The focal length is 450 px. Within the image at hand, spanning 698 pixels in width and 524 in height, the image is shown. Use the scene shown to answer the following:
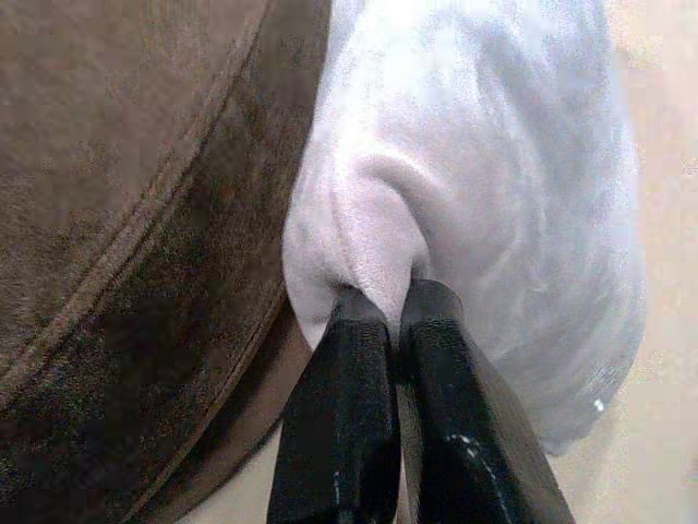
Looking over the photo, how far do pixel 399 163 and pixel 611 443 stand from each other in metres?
0.39

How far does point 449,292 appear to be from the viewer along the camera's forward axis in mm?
89

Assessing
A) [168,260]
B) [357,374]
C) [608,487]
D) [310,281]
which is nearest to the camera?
[357,374]

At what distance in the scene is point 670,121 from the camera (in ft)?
1.50

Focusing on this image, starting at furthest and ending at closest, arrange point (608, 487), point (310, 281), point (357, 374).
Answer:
point (608, 487)
point (310, 281)
point (357, 374)

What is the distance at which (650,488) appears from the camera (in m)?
0.36

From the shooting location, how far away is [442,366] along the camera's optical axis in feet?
0.22

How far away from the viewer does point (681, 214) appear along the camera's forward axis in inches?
16.62

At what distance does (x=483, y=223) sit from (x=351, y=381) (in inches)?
2.36

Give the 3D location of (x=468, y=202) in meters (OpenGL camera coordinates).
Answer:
(0.027, 0.013, -0.101)

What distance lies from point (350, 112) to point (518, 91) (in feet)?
0.17

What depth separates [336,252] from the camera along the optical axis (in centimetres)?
8.3

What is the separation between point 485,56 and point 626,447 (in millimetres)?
384

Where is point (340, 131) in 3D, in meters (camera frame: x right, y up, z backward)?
(-0.002, 0.027, -0.091)

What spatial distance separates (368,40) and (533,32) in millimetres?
48

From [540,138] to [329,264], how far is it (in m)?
0.08

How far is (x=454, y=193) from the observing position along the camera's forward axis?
9.7cm

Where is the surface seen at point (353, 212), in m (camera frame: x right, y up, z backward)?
(0.001, 0.009, -0.082)

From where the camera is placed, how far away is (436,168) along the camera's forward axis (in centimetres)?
9.3

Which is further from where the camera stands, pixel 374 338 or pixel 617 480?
pixel 617 480

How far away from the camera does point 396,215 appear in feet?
0.28

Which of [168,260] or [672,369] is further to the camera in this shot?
[672,369]
